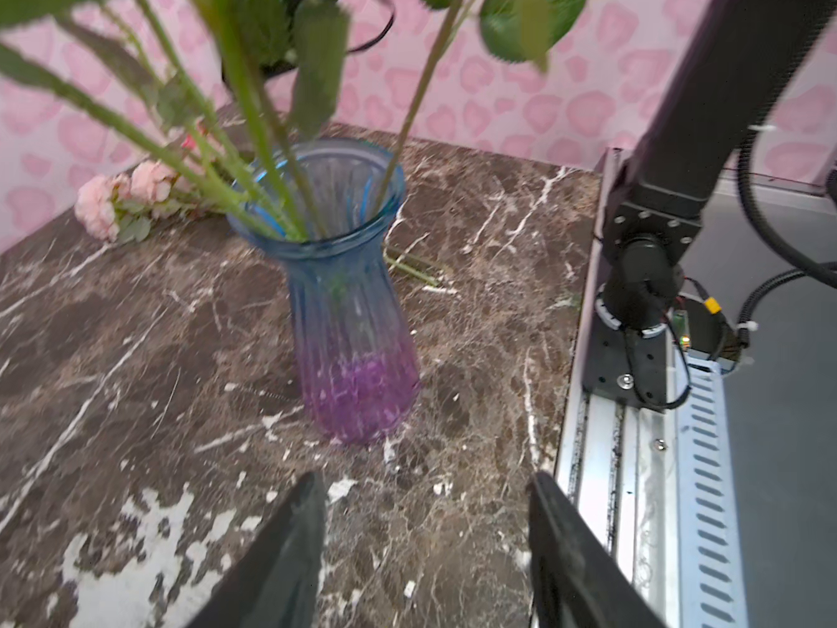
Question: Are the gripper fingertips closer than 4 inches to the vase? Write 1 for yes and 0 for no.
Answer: 0

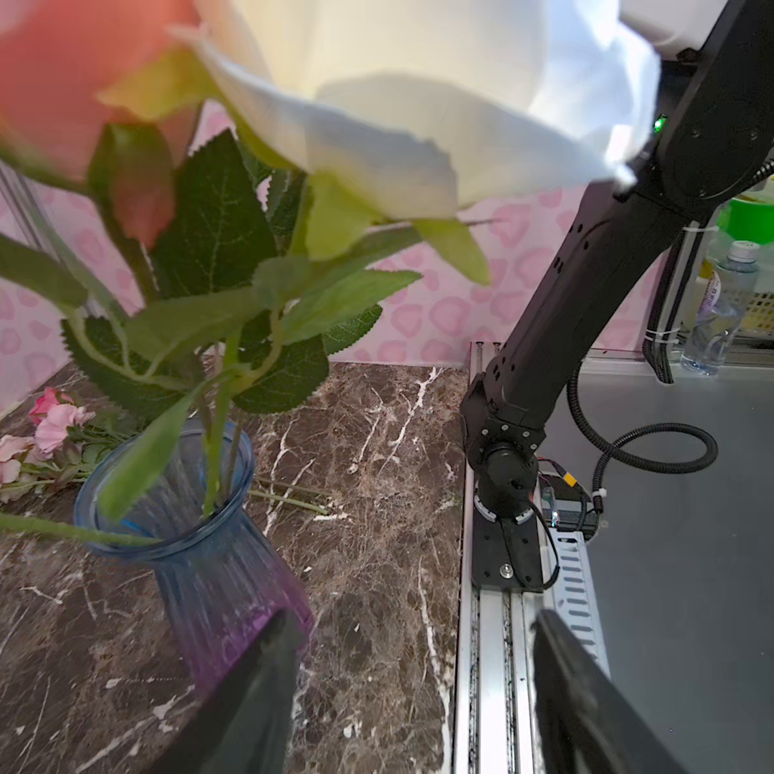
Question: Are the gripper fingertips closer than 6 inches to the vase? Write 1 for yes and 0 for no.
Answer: 0

